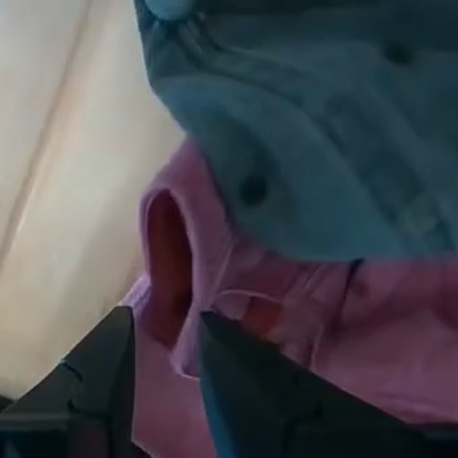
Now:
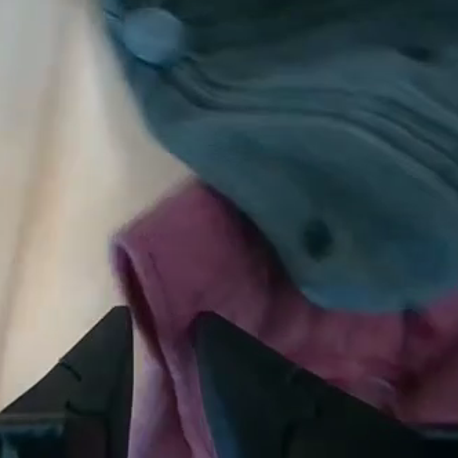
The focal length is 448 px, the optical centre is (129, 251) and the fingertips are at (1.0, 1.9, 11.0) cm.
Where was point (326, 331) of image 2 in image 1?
[274, 264]
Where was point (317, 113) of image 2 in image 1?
[282, 93]
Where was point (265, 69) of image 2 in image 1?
[260, 40]
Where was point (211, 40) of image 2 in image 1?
[221, 4]
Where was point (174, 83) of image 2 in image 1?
[177, 40]
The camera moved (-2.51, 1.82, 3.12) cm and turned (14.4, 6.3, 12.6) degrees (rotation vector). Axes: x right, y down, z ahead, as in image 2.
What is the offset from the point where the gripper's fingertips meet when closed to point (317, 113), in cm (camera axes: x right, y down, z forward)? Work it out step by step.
In image 1: (282, 93)
Lens distortion: small
Without the rotation = (282, 93) rotated by (-14.4, -6.3, -12.6) degrees = (199, 192)
Parallax in x = 199 - 317 = -118 px
Pixels from centre = 199 - 129 = 70 px
Depth = (focal length × move right - pixels from centre × move ahead) / parallax = (448 × (-2.51) - 70 × 3.12) / (-118) = (-1124.48 - 218.4) / (-118) = -1342.88 / (-118) = 11.4 cm
Right of the camera = (x - centre x) × depth / focal length = (317 - 129) × 11.4 / 448 = 4.8 cm
Down from the camera = (y - centre y) × depth / focal length = (113 - 251) × 11.4 / 448 = -3.5 cm
From the fingertips = (right, down, depth) - fingertips = (4.8, -3.5, 11.4) - (1.0, 1.9, 11.0) = (3.8, -5.4, 0.4) cm
Between the fingers? no
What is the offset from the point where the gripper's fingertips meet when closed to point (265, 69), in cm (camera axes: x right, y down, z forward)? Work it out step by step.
In image 1: (260, 40)
Lens distortion: small
Without the rotation = (260, 40) rotated by (-14.4, -6.3, -12.6) degrees = (167, 152)
Parallax in x = 167 - 265 = -98 px
Pixels from centre = 167 - 129 = 38 px
Depth = (focal length × move right - pixels from centre × move ahead) / parallax = (448 × (-2.51) - 38 × 3.12) / (-98) = (-1124.48 - 118.56) / (-98) = -1243.04 / (-98) = 12.7 cm
Right of the camera = (x - centre x) × depth / focal length = (265 - 129) × 12.7 / 448 = 3.9 cm
Down from the camera = (y - centre y) × depth / focal length = (69 - 251) × 12.7 / 448 = -5.2 cm
From the fingertips = (right, down, depth) - fingertips = (3.9, -5.2, 12.7) - (1.0, 1.9, 11.0) = (2.9, -7.1, 1.7) cm
Between the fingers? no
